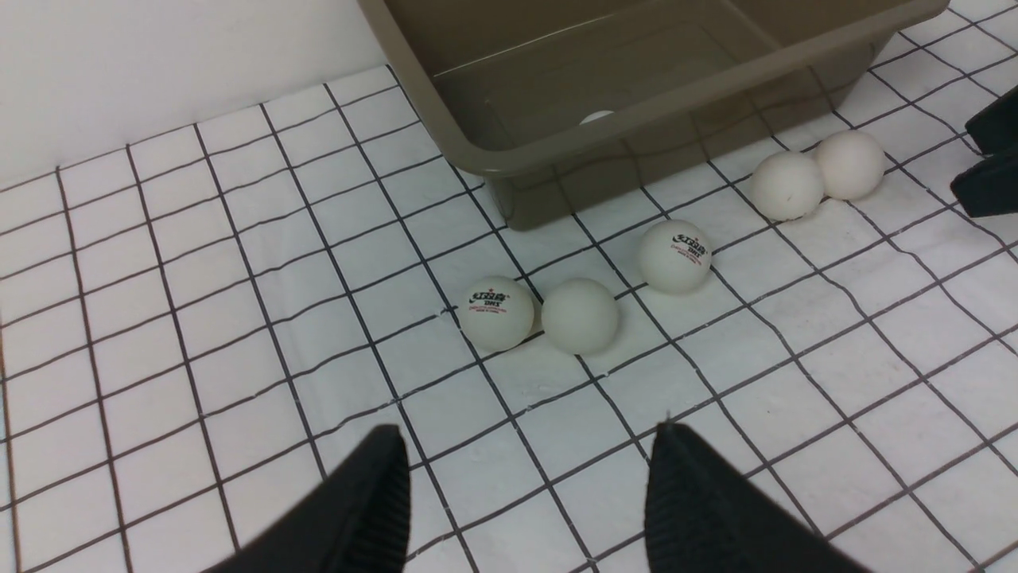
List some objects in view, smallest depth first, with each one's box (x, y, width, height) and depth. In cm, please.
1. white ping pong ball: [541, 279, 79, 76]; 35.6 cm
2. white ping pong ball: [458, 276, 76, 76]; 35.7 cm
3. white ping pong ball: [637, 220, 75, 74]; 37.1 cm
4. white ping pong ball: [750, 151, 75, 70]; 40.2 cm
5. white ping pong ball: [815, 131, 71, 70]; 40.7 cm
6. brown plastic bin: [359, 0, 590, 229]; 49.4 cm

